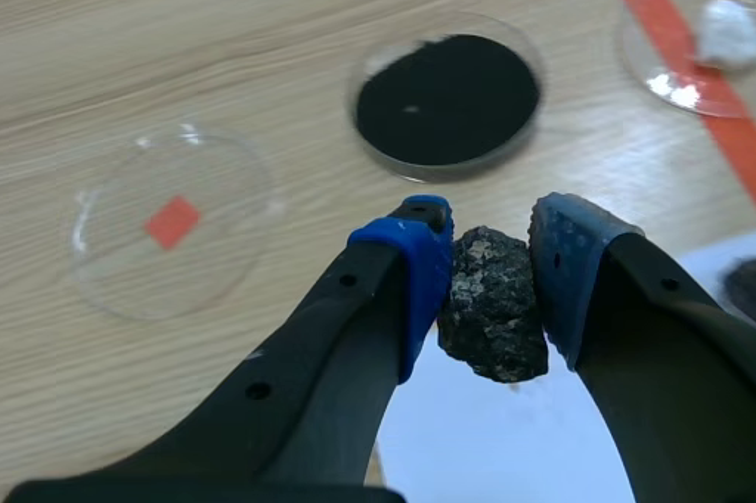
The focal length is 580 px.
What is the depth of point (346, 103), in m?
0.268
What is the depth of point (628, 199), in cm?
23.0
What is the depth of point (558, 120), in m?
0.253
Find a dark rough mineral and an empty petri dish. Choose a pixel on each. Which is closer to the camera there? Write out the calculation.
Dark rough mineral: at (493, 307), depth ≈ 13.5 cm
Empty petri dish: at (173, 221), depth ≈ 25.1 cm
Compare the depths: 13.5 < 25.1
Closer: dark rough mineral
